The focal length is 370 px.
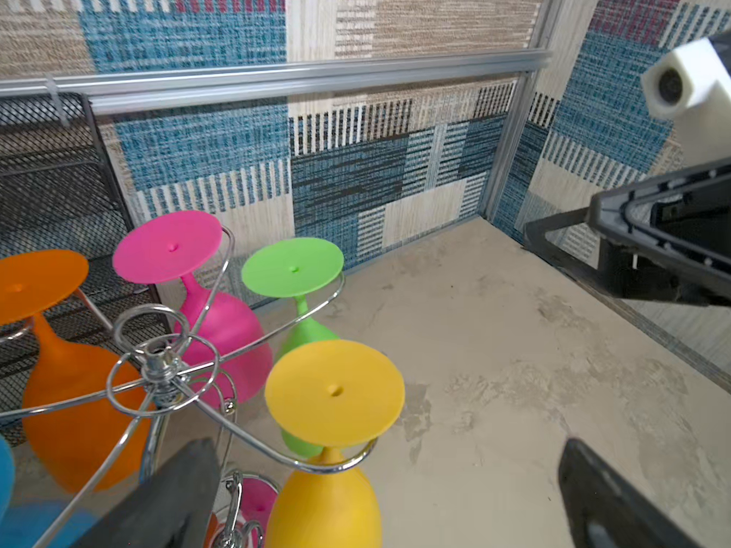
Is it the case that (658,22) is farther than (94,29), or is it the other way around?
(658,22)

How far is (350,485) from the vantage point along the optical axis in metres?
0.23

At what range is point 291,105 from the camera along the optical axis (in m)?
0.53

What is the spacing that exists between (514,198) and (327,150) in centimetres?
55.8

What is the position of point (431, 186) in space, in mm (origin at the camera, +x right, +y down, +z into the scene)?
(151, -191, 824)

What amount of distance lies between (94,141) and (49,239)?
0.512ft

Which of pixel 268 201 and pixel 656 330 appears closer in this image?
pixel 268 201

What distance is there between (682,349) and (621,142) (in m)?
0.41

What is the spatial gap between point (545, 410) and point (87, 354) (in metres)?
0.59

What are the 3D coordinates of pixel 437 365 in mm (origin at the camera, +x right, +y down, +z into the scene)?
(123, 143, 625)

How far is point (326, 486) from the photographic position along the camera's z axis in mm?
225

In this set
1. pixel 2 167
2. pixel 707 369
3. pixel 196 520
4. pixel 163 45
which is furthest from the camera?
pixel 707 369

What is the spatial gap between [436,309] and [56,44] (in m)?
0.63

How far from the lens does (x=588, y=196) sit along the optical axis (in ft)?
2.52

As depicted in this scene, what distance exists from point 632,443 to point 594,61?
0.64 meters

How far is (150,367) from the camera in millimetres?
209

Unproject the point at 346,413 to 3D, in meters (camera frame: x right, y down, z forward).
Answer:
(-0.009, 0.066, 0.193)

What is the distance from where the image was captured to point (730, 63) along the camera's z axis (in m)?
0.18

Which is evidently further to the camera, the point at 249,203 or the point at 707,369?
the point at 707,369

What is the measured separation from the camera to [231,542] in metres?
0.42

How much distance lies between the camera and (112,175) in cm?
40.8

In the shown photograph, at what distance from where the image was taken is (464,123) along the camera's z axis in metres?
0.77

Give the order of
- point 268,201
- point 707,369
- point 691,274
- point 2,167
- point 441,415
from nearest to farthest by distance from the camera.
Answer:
point 691,274 < point 2,167 < point 441,415 < point 268,201 < point 707,369
